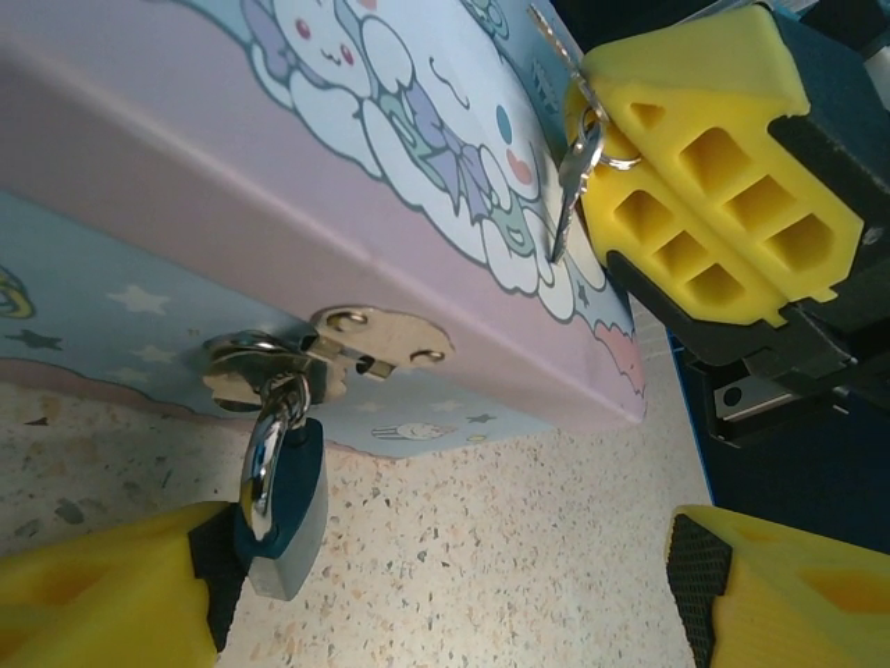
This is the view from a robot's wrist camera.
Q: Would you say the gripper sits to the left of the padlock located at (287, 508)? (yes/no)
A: no
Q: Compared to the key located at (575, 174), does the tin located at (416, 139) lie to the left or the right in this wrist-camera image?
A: left
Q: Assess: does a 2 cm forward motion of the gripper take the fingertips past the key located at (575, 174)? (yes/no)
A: no
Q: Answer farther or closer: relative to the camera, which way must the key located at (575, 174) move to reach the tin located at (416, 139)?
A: closer
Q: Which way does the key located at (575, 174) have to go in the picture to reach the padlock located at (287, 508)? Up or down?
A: down
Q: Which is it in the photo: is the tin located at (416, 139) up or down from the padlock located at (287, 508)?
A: up
